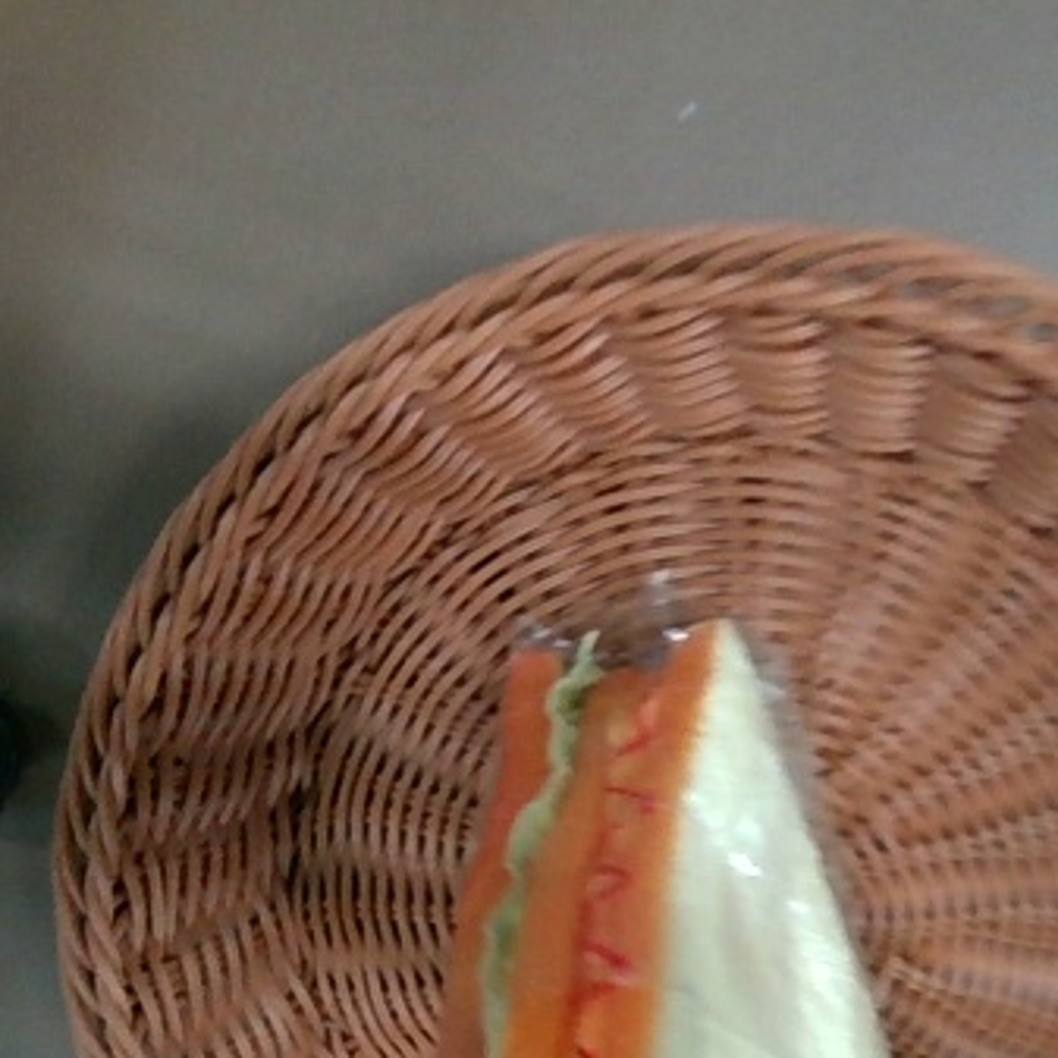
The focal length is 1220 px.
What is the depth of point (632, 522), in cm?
27.8
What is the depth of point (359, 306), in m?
0.28
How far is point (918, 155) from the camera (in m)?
0.27
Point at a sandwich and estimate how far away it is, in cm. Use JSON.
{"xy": [670, 915], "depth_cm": 20.1}
